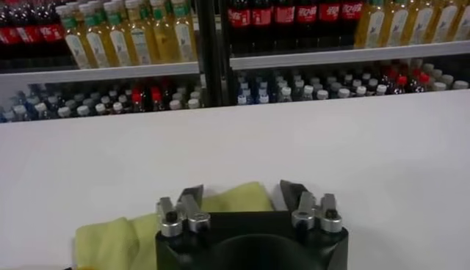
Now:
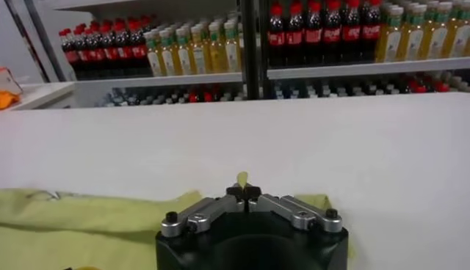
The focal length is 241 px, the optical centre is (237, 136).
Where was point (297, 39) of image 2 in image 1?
[266, 18]
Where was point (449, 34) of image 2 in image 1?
[433, 16]
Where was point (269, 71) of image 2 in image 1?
[232, 60]
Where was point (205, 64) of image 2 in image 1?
[150, 52]
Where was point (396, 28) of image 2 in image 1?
[379, 7]
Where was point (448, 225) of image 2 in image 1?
out of view
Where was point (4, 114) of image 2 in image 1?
out of view
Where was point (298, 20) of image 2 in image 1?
out of view
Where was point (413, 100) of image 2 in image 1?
[452, 102]
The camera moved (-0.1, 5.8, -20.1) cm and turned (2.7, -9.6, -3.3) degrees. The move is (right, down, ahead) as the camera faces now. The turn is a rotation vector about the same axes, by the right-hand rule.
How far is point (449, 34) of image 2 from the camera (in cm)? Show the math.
Same point in image 1: (433, 16)
Lens distortion: small
With the camera's turn undone = (433, 16) rotated by (-2.7, 9.6, 3.3) degrees = (513, 25)
Parallax in x = 513 - 449 = 64 px
Pixels from centre = 513 - 237 = 276 px
Depth = (focal length × move right - pixels from centre × move ahead) / parallax = (241 × (-0.1) - 276 × (-20.1)) / 64 = (-24.1 - (-5547.6)) / 64 = 5523.5 / 64 = 86.3 cm
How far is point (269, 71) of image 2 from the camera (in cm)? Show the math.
Same point in image 1: (232, 60)
Lens distortion: small
With the camera's turn undone = (232, 60) rotated by (-2.7, 9.6, 3.3) degrees = (276, 73)
Parallax in x = 276 - 269 = 7 px, too small to triangulate
Estimated depth ≈ 99.3 cm
